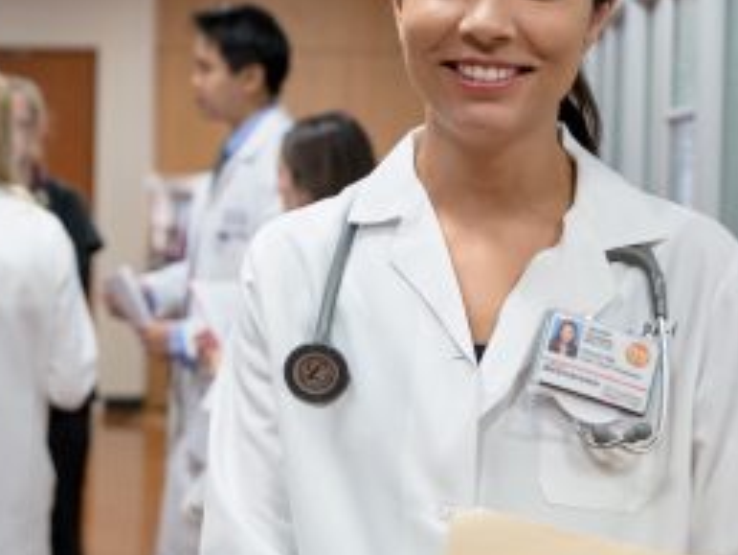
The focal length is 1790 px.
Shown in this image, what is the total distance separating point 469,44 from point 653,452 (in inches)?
13.8

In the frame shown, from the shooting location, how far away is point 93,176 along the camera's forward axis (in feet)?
37.8

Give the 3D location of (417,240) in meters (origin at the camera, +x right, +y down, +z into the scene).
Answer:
(0.04, -0.03, 1.52)

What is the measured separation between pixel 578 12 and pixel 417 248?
9.2 inches

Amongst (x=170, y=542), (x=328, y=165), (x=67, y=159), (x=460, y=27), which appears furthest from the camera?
(x=67, y=159)

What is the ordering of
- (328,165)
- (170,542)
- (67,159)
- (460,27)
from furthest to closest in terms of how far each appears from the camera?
(67,159) → (170,542) → (328,165) → (460,27)

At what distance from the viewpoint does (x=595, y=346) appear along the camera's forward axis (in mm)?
1422

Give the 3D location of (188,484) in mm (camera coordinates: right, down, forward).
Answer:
(-394, 450, 3882)

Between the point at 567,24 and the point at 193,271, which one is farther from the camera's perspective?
the point at 193,271

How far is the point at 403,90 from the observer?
1187cm

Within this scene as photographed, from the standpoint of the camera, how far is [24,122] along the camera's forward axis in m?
4.47

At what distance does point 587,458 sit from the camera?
1434 millimetres

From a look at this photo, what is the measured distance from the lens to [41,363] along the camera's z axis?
323 cm

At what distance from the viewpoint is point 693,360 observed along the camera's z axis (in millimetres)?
1433

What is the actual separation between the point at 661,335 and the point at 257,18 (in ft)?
9.34

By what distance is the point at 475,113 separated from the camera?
56.7 inches

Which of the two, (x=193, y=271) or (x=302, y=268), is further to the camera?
(x=193, y=271)

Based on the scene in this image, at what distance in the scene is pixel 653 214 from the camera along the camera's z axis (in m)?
1.50

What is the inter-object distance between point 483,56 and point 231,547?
447 mm

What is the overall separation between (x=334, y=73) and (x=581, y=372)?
34.7 ft

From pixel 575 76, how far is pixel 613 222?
0.52 ft

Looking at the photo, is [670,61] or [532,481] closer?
[532,481]

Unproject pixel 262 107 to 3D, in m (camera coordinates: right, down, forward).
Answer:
(-0.25, -0.40, 4.21)
